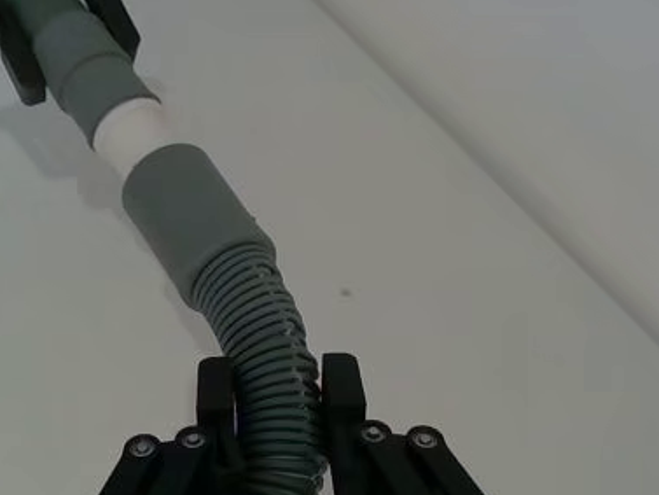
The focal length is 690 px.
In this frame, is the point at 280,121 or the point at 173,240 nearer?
the point at 173,240

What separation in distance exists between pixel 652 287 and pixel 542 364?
0.091 metres

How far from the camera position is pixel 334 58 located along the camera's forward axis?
0.457 metres

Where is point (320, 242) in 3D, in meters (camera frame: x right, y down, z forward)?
(-0.005, -0.002, 0.340)

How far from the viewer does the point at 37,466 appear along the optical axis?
229 millimetres

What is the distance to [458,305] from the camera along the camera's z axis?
338 millimetres

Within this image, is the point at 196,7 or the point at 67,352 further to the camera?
the point at 196,7

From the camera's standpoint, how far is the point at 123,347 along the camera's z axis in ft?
0.902

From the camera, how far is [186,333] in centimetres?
28.8

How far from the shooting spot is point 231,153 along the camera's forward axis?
14.63 inches

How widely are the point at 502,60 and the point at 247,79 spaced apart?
0.482 ft

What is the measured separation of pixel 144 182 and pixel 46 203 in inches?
6.10

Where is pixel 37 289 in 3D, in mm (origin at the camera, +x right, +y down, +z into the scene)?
(-125, 18, 282)

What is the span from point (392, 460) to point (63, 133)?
270mm

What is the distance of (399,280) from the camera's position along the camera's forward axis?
0.337m

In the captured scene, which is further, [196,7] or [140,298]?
[196,7]

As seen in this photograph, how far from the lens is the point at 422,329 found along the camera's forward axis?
1.054ft
